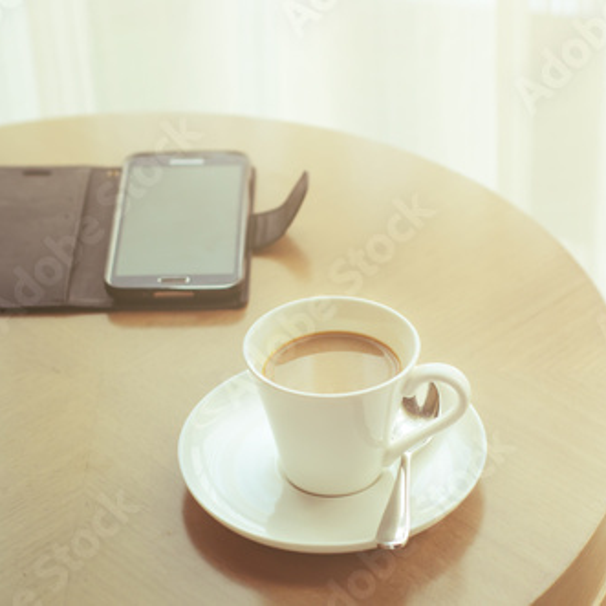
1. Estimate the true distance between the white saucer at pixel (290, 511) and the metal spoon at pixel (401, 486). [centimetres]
I'd say 5.3 cm.
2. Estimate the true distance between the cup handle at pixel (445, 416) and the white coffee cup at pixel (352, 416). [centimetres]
I'd say 4.7 cm.
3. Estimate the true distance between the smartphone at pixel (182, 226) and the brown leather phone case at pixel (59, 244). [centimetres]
I'd say 7.2 cm.
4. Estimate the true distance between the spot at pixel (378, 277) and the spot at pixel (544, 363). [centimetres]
I'd say 12.3 cm.
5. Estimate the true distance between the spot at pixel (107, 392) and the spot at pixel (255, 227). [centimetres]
I'd say 16.8 cm.
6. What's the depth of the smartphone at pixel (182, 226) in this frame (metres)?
Roughly 0.961 m.
